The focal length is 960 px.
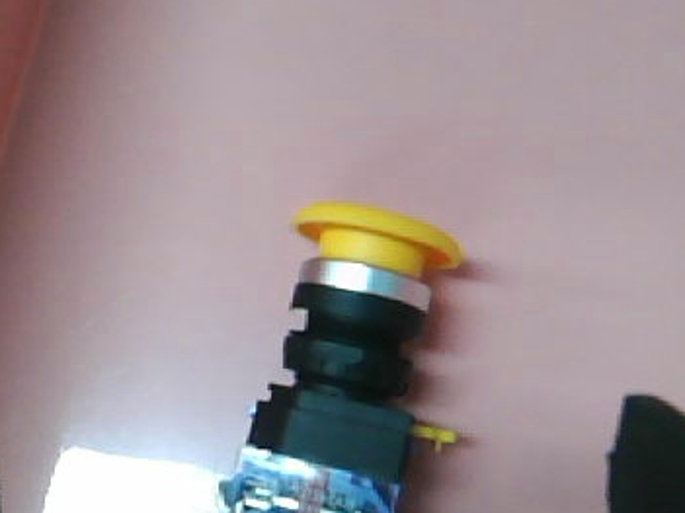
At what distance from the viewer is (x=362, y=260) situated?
20.1cm

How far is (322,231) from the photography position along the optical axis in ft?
0.693

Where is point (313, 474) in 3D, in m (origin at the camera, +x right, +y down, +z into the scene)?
(-0.006, 0.042, 0.187)

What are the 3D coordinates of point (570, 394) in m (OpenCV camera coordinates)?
(0.051, 0.031, 0.218)

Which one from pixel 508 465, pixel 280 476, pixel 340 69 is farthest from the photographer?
pixel 340 69

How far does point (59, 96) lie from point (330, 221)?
0.291ft

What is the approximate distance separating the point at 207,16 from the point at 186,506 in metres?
0.124

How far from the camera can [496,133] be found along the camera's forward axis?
0.776ft

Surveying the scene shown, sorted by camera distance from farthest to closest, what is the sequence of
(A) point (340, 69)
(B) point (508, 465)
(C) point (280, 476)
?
(A) point (340, 69) > (B) point (508, 465) > (C) point (280, 476)

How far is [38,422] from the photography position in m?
0.222

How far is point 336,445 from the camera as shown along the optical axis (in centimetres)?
18.9

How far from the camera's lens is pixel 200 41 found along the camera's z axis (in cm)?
24.8

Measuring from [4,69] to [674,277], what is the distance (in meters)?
0.170

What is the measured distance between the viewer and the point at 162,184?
0.237 meters

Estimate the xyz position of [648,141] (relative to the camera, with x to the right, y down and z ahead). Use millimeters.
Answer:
(73, -28, 234)

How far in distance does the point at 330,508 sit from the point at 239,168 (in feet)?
0.294

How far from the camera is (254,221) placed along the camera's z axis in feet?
0.765

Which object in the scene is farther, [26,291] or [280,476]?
[26,291]

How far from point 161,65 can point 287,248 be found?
61mm

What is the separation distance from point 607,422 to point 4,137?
0.161 meters

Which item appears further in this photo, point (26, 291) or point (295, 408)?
point (26, 291)

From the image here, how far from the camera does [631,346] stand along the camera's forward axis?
22.1 cm

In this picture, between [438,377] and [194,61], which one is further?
[194,61]
